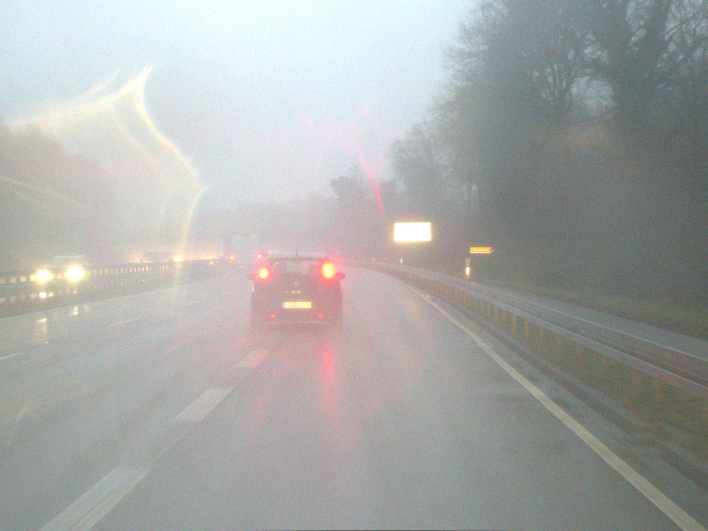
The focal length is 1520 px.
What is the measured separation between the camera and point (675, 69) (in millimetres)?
62363

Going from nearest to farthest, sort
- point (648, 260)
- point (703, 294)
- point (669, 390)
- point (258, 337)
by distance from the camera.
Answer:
point (669, 390), point (258, 337), point (703, 294), point (648, 260)

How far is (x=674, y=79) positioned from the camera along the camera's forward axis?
62730 millimetres

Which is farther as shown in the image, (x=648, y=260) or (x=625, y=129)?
(x=625, y=129)

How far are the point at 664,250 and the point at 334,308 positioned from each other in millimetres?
26177

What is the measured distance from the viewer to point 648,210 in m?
50.1

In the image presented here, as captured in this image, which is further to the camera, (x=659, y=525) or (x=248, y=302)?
(x=248, y=302)

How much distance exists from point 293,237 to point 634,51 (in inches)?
1599

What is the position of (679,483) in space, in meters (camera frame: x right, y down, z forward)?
(2.13, 1.42, 9.93)

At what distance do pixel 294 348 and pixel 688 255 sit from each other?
86.6ft

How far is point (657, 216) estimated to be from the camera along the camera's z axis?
165 ft

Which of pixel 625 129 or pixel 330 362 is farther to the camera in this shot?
pixel 625 129

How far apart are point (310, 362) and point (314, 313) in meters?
0.83

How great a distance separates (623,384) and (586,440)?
3.99m

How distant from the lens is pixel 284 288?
85.9 ft

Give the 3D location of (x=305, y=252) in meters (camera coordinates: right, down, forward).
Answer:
(-0.83, -0.22, 26.19)

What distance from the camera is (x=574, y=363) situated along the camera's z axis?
19.3 m

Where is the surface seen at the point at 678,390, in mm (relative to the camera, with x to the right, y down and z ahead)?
(3308, 1273, 15425)

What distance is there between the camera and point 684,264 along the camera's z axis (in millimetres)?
44933

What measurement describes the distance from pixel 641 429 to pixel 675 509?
3713 millimetres

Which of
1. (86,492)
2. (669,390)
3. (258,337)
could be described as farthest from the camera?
(258,337)

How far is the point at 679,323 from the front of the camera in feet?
106

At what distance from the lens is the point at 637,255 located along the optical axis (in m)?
50.4
